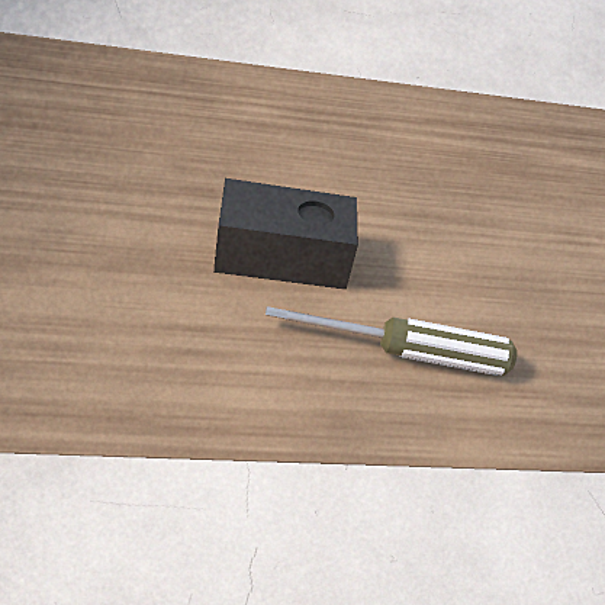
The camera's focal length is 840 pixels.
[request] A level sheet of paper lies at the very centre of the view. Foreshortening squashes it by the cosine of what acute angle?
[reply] 45°.
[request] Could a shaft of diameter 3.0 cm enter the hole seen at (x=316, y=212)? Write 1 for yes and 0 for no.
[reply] 0
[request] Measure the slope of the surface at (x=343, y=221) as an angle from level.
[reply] 0°.
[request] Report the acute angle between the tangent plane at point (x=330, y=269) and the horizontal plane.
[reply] 90°.
